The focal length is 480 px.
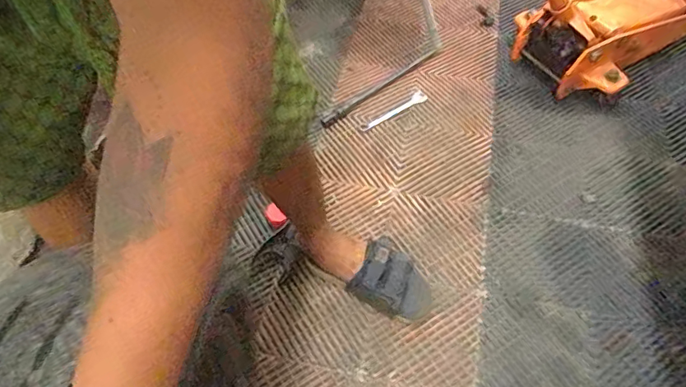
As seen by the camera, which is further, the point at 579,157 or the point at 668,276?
the point at 579,157

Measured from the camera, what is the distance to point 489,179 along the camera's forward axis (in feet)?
3.576

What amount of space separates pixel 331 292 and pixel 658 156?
82.3 centimetres

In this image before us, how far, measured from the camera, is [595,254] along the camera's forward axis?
990 mm

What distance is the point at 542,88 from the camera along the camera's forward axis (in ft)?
4.064

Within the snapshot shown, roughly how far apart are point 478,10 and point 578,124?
0.492 meters

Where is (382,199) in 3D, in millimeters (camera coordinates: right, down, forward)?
(88, 14, 1073)

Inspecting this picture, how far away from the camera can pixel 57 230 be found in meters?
0.689

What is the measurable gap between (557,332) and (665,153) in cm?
54.9

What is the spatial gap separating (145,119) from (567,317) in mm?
907

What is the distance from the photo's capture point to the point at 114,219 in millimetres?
244

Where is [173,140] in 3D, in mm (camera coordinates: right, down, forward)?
(-79, -25, 227)

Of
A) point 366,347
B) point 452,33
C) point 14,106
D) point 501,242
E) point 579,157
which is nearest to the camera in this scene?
point 14,106

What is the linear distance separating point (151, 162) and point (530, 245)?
912 mm

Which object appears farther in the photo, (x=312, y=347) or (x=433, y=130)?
(x=433, y=130)

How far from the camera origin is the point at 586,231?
1019mm

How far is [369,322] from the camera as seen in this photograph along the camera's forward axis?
920 mm

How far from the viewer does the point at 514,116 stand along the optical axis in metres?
1.205

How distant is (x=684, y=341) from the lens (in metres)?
0.882

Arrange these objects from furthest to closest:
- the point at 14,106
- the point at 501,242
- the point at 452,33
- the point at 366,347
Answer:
1. the point at 452,33
2. the point at 501,242
3. the point at 366,347
4. the point at 14,106

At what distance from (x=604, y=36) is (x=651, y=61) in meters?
0.253

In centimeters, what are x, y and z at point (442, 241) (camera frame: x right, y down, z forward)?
(20.8, 10.1, 101.7)

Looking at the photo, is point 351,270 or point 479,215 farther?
point 479,215
